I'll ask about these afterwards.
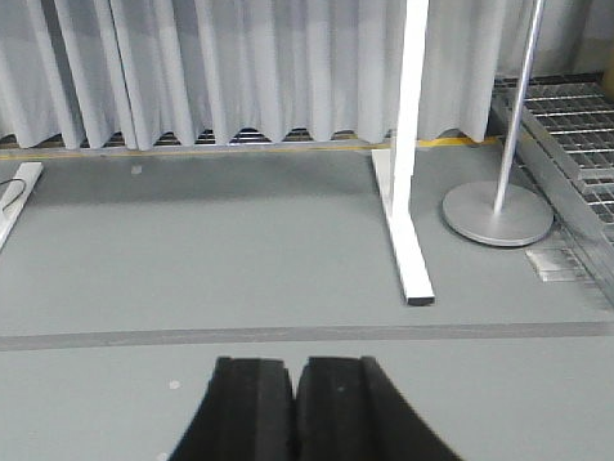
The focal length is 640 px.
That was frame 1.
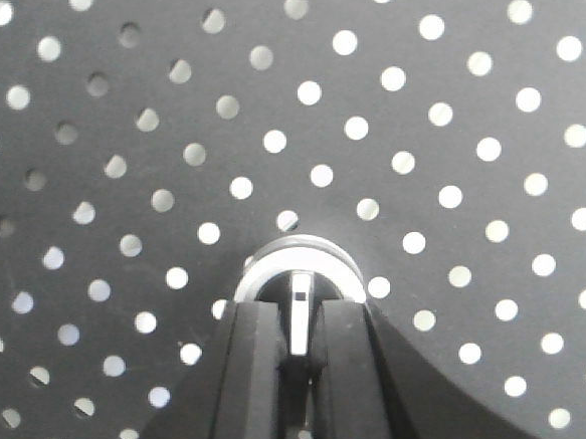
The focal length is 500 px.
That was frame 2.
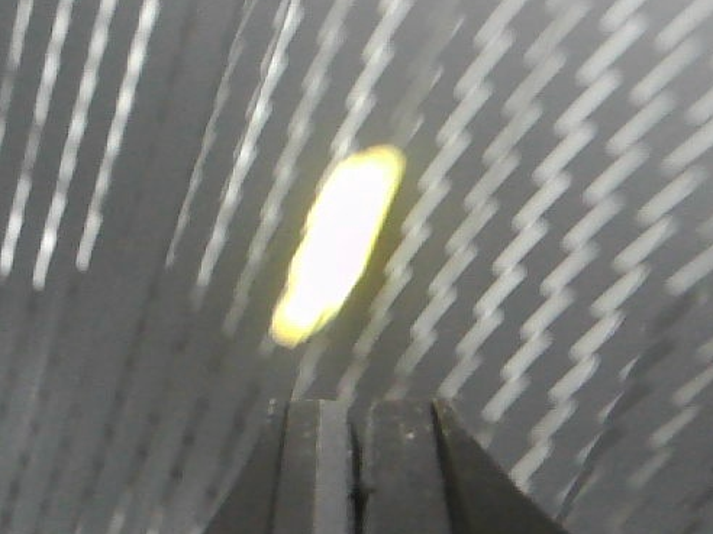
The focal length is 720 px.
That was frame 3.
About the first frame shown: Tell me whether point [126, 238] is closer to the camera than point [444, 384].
Nope.
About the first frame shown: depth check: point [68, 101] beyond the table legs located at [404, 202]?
Yep.
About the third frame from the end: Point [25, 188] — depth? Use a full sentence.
Point [25, 188] has a depth from the camera of 6.0 feet.
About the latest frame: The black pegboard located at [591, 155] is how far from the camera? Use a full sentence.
The estimated depth of the black pegboard located at [591, 155] from the camera is 0.7 feet.
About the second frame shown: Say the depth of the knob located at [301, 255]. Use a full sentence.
The distance from the camera to the knob located at [301, 255] is 0.4 feet.
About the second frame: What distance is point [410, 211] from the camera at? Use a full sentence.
Point [410, 211] has a depth from the camera of 0.5 feet.
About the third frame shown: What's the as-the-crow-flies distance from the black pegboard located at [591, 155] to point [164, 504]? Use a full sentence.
The distance of the black pegboard located at [591, 155] from point [164, 504] is about 0.7 feet.
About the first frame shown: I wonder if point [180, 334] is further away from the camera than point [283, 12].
Nope.
